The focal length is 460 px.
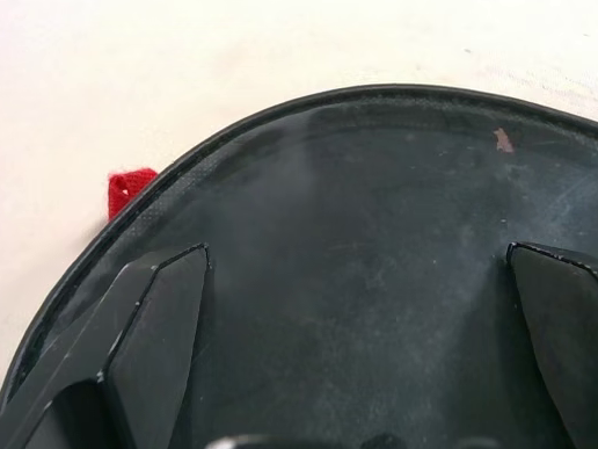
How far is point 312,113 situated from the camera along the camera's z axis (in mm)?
134

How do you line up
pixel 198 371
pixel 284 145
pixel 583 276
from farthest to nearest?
pixel 284 145
pixel 198 371
pixel 583 276

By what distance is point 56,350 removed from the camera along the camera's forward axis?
6.3cm

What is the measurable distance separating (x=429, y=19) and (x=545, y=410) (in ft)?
0.478

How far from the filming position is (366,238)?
0.364 feet

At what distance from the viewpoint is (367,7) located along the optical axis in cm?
18.0

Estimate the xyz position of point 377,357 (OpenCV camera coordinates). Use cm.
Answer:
(1.7, 2.8, 9.5)

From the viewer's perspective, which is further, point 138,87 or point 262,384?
point 138,87

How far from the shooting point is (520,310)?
0.322ft

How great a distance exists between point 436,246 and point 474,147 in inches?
1.35

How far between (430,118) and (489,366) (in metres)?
0.071

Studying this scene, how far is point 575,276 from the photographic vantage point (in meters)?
0.076

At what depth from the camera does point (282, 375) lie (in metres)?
0.095

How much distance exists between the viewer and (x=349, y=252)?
0.109 meters

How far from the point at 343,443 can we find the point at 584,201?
0.084 metres

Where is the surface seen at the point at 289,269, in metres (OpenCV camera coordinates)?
(-0.002, 0.011, 0.108)

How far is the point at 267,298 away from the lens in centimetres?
10.4

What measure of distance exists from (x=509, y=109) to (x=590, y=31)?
2.78 inches

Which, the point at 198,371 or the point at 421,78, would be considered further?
the point at 421,78

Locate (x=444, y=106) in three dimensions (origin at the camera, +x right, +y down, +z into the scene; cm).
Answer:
(4.3, -3.5, 13.2)

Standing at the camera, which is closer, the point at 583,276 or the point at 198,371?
the point at 583,276

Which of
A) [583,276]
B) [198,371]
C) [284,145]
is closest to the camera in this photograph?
[583,276]

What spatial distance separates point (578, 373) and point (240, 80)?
13.5 centimetres
